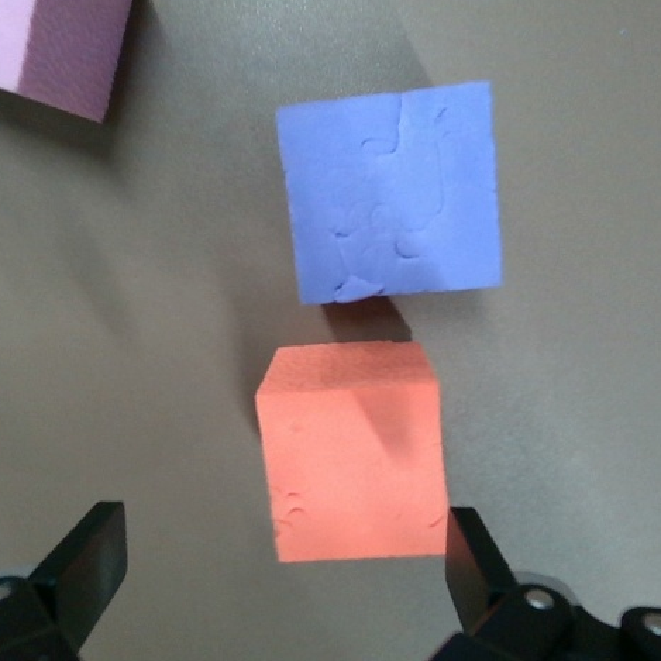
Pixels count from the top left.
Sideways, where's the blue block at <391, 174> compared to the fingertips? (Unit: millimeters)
Right 31 millimeters.
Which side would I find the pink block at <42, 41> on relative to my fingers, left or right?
Left.
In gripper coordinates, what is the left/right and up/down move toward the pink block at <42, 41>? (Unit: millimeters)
Left 74 millimeters, up 148 millimeters.
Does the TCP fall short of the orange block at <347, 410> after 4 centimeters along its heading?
No.
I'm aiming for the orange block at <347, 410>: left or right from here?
Right.
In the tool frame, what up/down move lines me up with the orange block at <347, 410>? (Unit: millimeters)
Up 34 millimeters.
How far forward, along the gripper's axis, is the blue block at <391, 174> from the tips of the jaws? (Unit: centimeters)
0.6 centimeters.
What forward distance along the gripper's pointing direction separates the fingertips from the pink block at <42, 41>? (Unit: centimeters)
1.2 centimeters.
